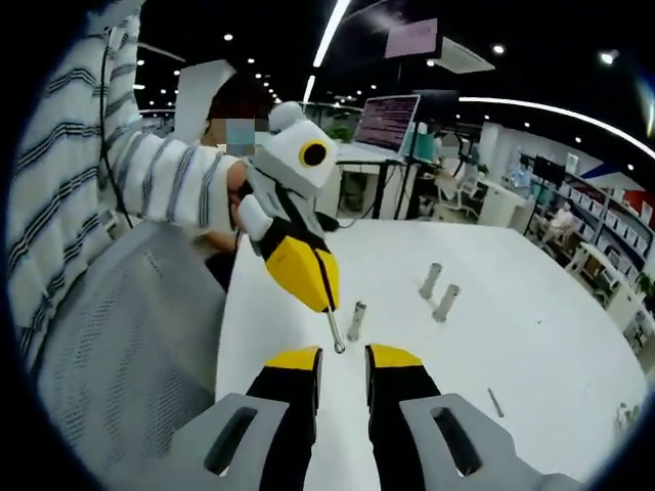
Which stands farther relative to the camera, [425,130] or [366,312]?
[425,130]

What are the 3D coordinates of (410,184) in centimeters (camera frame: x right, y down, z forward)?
(76.7, -69.6, 211.5)

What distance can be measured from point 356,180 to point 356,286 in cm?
217.9

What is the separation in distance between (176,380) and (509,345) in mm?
490

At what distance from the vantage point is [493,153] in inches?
162.74

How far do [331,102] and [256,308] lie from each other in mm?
5680

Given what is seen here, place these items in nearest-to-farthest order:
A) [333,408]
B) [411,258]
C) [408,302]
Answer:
[333,408]
[408,302]
[411,258]

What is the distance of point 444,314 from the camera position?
0.305 meters

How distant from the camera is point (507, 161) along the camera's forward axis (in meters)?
3.887

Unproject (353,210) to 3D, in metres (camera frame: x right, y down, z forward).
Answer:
(0.189, -0.485, 2.552)

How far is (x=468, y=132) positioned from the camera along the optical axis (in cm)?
439.2

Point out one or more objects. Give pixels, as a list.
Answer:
- cotter pin [335,330]

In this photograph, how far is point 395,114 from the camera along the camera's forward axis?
0.640 meters

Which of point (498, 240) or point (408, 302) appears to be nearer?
point (408, 302)

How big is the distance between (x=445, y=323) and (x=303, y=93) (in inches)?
227.85

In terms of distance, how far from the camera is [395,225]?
0.625m

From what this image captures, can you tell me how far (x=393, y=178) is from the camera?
198.0 cm

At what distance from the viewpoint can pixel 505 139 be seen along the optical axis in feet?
12.285
